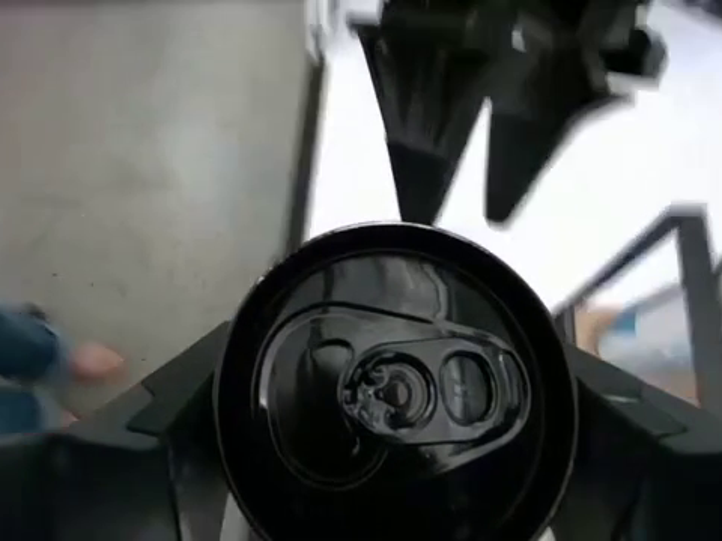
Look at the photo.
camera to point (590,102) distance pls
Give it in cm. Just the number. 21.3
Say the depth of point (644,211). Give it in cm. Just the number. 38.6
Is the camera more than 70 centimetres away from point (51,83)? Yes
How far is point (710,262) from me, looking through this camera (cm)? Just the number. 18.4
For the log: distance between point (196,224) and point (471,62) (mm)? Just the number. 1195
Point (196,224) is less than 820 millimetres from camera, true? No
